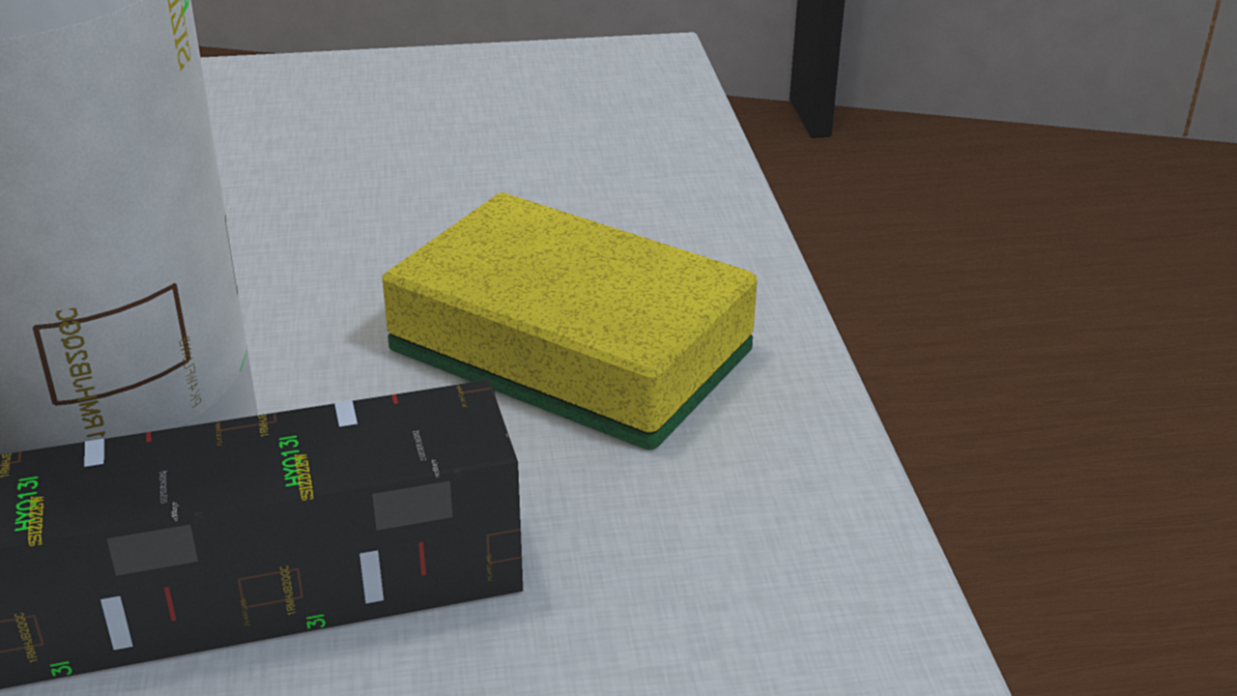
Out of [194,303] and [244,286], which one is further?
[244,286]

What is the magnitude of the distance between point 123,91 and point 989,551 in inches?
58.40

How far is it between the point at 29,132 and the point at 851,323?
5.911ft

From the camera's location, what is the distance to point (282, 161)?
60.6 centimetres

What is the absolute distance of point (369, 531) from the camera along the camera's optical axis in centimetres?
37.7

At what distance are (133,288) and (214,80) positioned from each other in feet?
1.066

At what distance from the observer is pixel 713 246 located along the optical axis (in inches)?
21.80

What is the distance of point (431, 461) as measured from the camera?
0.376m

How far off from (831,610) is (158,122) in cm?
21.3

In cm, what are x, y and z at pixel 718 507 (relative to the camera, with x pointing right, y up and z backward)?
(2.9, -4.6, -43.3)

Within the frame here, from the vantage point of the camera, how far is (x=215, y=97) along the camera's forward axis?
25.81 inches

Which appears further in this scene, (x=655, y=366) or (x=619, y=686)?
(x=655, y=366)

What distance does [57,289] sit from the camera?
1.174 feet

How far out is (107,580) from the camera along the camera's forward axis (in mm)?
363

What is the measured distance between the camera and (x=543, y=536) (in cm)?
42.2

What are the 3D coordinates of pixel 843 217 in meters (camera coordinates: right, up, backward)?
(0.350, 0.202, -2.319)

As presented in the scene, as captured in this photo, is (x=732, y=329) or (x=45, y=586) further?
(x=732, y=329)
